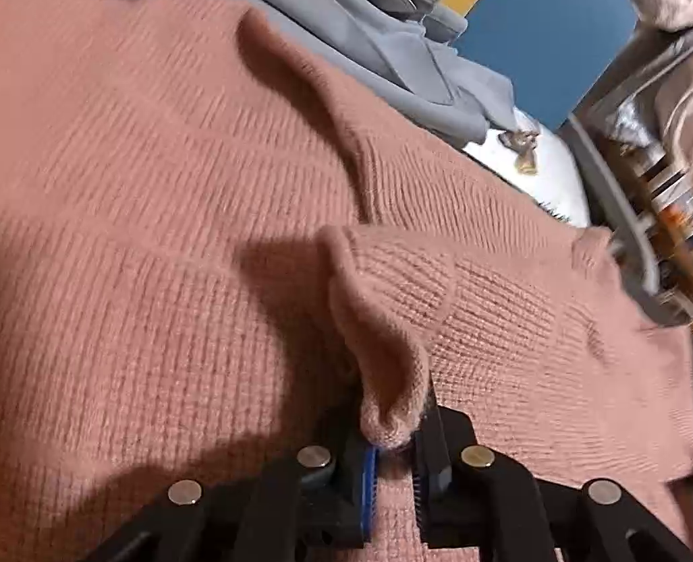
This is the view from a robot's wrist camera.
Next, the distance between the point at [146, 413] and the point at [194, 485]. Report lengths in inches. Just the number.
0.9
Please tell me the depth of the point at [144, 330] as seen from the camera. Report lengths in inches. Just the number.
3.7
Quick check: how far is the point at [162, 58] from the point at [122, 468] in inches? Just the number.
5.6
Range to the point at [122, 468] in inches? Just the number.
3.0
Estimate the true distance between the point at [73, 248] and the point at [69, 69]. Report lengths in inches. Just the number.
2.9
Compute the depth of the point at [146, 413] in camera coordinates. Report lengths in inches. Just the number.
3.4
